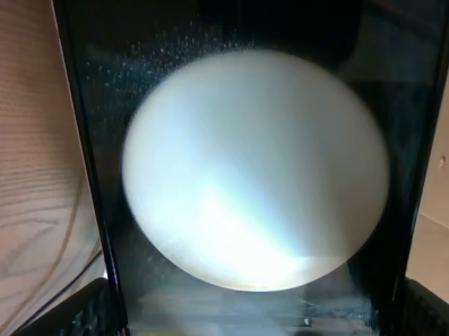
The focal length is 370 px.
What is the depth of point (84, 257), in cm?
41.0
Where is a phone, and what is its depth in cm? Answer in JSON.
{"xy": [363, 20], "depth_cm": 6.6}
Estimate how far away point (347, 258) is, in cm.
8.5
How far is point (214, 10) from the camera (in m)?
0.07
